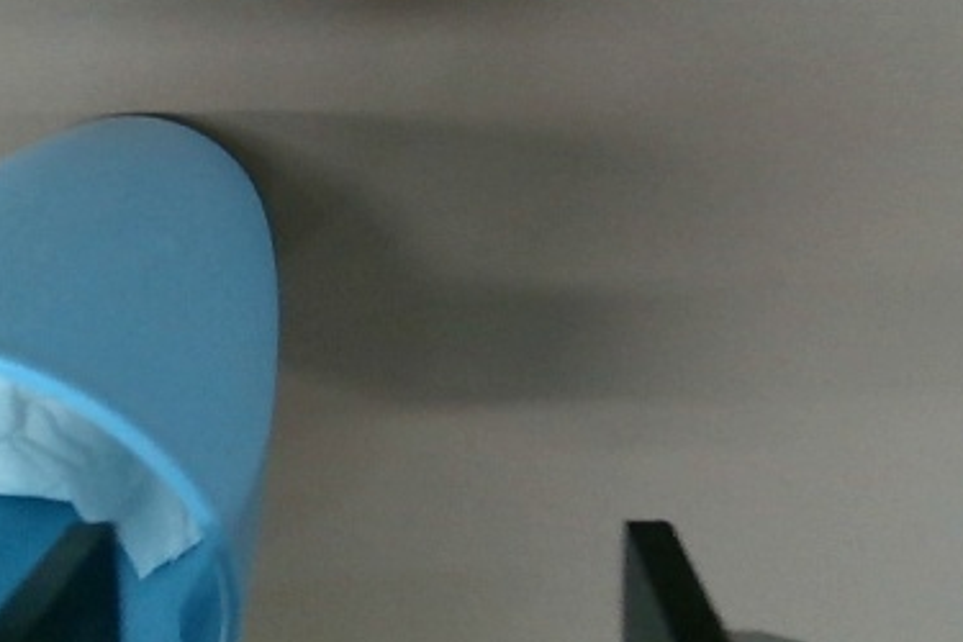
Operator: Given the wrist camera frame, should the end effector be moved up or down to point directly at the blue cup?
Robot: Up.
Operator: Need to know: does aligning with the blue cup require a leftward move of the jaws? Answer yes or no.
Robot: Yes.
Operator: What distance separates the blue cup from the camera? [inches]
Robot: 5.4 inches.
